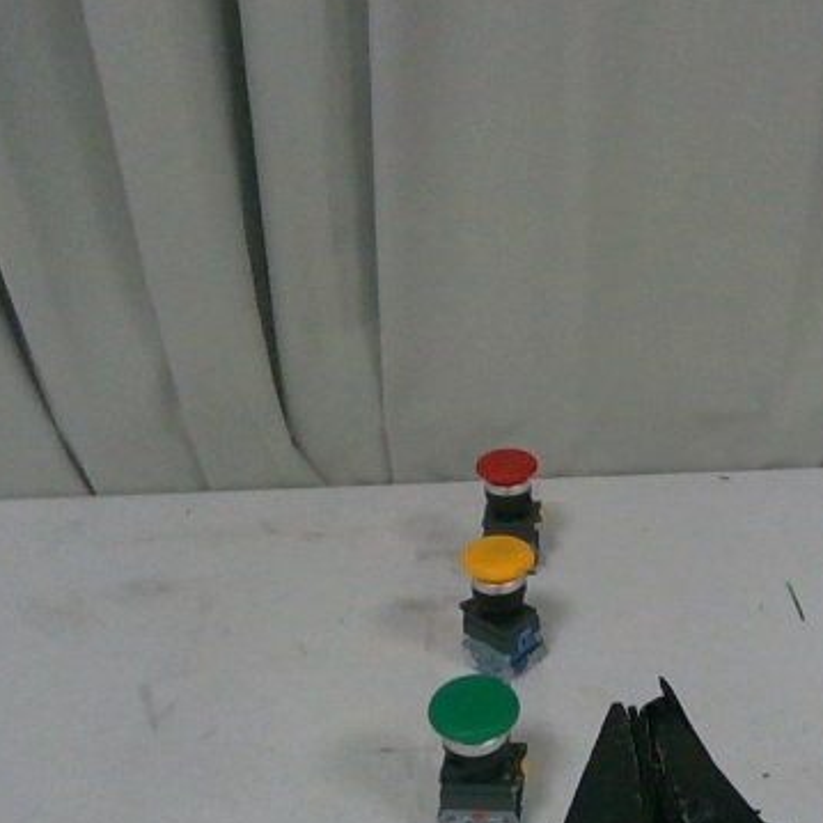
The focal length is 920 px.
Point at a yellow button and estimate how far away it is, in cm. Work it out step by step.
Position in the image: (498, 560)
Edge pixels: (461, 559), (535, 559)
Span in pixels = 535 - 461 = 74 px
Actual span ≈ 3.8 cm
Depth = focal length * actual span / span in pixels = 920 * 3.8 / 74 = 47.2 cm
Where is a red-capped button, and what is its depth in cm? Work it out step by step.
Position in the image: (505, 468)
Edge pixels: (477, 468), (537, 468)
Span in pixels = 537 - 477 = 60 px
Actual span ≈ 3.6 cm
Depth = focal length * actual span / span in pixels = 920 * 3.6 / 60 = 55.2 cm
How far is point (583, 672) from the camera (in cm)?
50.8
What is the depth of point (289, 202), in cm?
54.6
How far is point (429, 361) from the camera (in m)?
0.611
